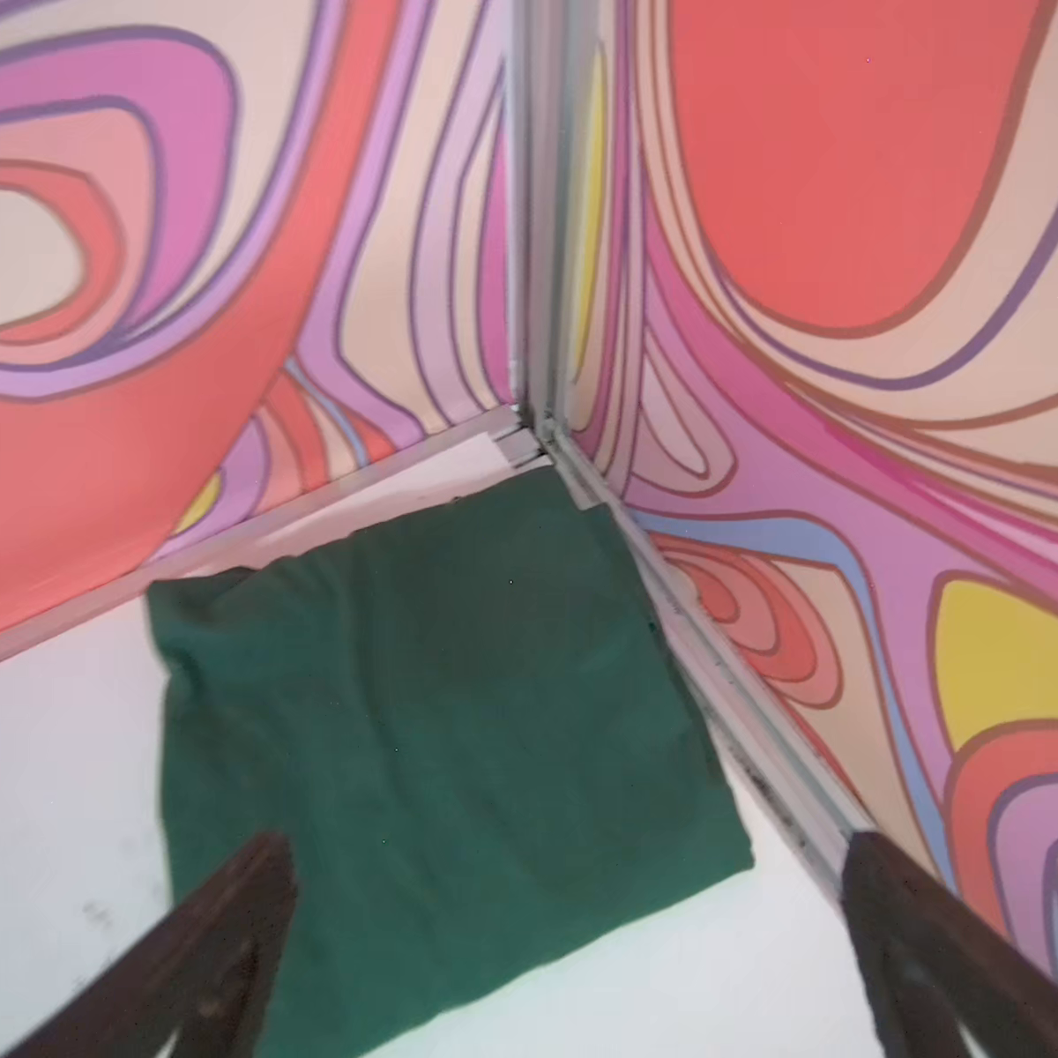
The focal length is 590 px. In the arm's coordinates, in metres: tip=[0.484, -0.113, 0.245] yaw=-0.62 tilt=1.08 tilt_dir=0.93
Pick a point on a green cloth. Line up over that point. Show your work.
Green cloth: pixel (426, 699)
Spot straight below the gripper: (542, 935)
Gap right in the picture ~ -0.061 m
Gap up in the picture ~ 0.095 m
Picture right, in the arm's axes = (cos(yaw), sin(yaw)) = (cos(-0.62), sin(-0.62)) = (0.814, -0.581)
Picture up, in the arm's axes = (-sin(yaw), cos(yaw)) = (0.581, 0.814)
Move = gap right * picture right + gap up * picture up = -0.061 * (0.814, -0.581) + 0.095 * (0.581, 0.814) = (0.006, 0.113) m
Goal = tip + move = (0.484, -0.113) + (0.006, 0.113) = (0.490, 0.000) m
Distance to move = sqrt(0.006**2 + 0.113**2) = 0.113 m
Lined up before the move (within 0.02 m)? 0.113 >= 0.02, so no
